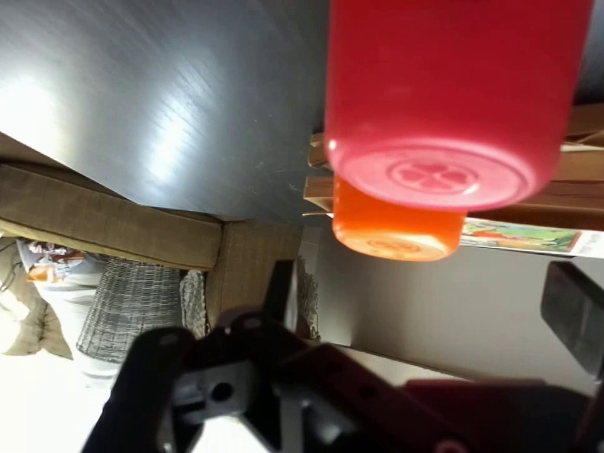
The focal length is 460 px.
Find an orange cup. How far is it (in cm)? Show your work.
Position in the image: (391, 231)
Edges: (333, 209), (457, 246)
Size in the image = √((457 − 333)² + (246 − 209)²) = 129 px
True size ≈ 5.6 cm
Distance from the camera = focal length × true size / size in the image = 460 × 5.6 / 129 = 20.0 cm
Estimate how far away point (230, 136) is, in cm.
34.0
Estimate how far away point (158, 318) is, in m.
1.288
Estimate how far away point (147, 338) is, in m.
0.106
